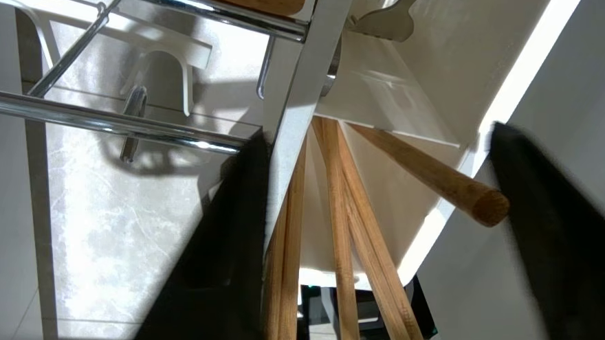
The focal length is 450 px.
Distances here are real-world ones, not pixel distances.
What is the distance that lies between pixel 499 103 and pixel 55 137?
81.8 centimetres

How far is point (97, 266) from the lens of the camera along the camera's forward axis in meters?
0.982

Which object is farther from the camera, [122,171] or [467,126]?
[122,171]

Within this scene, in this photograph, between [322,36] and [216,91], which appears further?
[216,91]

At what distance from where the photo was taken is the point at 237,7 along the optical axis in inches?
4.88

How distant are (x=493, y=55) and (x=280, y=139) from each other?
2.98 inches

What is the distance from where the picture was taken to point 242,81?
0.766 meters

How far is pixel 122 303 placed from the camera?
1055 mm

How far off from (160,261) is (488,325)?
87.3cm

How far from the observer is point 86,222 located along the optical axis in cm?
91.4

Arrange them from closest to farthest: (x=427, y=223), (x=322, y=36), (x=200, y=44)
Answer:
(x=322, y=36), (x=427, y=223), (x=200, y=44)

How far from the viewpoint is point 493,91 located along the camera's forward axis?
0.470 ft

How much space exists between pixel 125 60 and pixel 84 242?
16.11 inches

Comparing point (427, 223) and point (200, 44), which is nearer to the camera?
point (427, 223)

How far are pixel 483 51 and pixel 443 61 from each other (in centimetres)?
2.4

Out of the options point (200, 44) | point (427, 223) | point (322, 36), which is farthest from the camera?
point (200, 44)

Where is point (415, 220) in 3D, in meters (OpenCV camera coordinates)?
(0.047, 0.021, 0.182)

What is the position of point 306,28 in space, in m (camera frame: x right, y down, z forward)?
(0.001, -0.040, 0.126)

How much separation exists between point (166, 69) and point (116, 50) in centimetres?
7.5

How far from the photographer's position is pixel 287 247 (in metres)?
0.179

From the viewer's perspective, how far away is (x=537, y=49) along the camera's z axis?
13.2cm

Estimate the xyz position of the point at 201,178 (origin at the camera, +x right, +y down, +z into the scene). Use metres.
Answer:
(-0.189, 0.015, 0.872)

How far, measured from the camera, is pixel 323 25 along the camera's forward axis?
0.122 m
